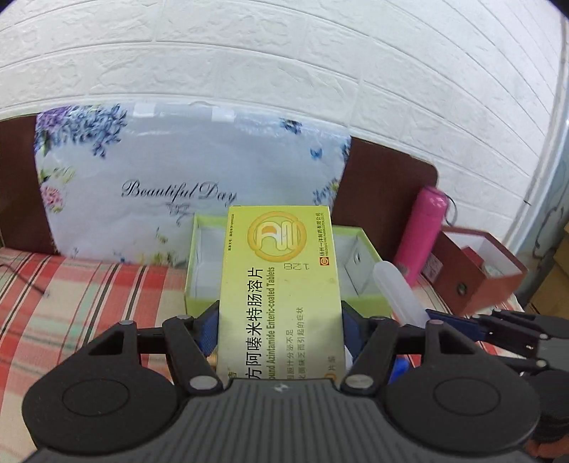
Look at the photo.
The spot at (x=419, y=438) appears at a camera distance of 38 mm.
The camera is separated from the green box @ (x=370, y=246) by 409 mm.
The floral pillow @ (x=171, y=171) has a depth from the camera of 334 mm.
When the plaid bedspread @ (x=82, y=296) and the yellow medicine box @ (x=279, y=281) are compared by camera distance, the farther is the plaid bedspread.
